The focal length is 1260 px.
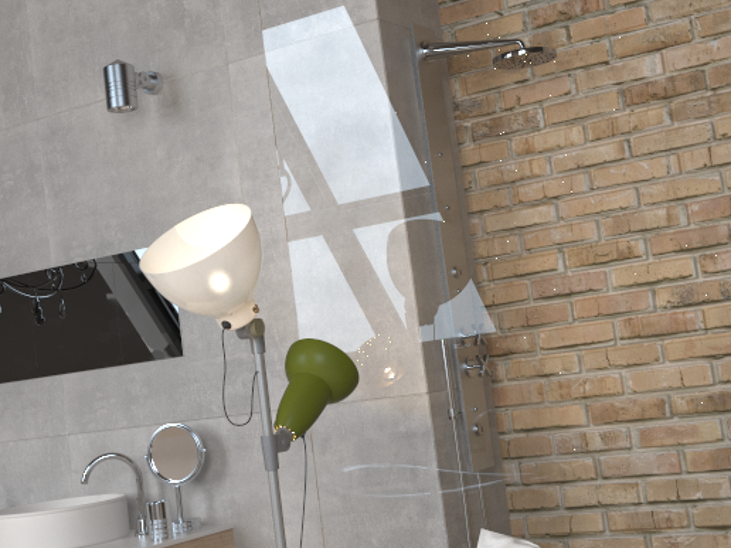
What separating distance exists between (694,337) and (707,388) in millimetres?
108

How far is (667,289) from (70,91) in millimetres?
2528

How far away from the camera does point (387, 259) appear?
3.02 m

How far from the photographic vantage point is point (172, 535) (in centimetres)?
383

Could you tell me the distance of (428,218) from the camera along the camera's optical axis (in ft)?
9.70

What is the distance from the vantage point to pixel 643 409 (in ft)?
8.82

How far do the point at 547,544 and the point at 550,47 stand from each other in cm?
110

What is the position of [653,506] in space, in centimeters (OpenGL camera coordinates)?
(61, -49, -268)

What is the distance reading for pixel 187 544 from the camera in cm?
384

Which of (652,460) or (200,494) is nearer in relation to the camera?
(652,460)

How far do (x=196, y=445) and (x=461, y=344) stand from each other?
4.52 feet

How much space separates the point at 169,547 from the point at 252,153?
1.24m

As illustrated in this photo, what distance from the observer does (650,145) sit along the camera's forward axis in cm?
268

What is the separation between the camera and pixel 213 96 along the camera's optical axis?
4.09 m

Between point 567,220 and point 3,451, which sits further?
point 3,451

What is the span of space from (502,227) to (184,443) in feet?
5.22

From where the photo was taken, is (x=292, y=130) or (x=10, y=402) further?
(x=10, y=402)

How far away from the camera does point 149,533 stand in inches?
151

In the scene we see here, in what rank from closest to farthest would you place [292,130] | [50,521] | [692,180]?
[692,180] < [292,130] < [50,521]

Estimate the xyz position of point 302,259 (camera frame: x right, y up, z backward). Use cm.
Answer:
(-16, 4, -314)

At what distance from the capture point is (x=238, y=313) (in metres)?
2.68

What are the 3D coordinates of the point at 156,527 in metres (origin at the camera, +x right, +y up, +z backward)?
(-0.63, -0.76, -3.81)

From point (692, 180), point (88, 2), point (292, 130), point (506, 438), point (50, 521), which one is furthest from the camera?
point (88, 2)
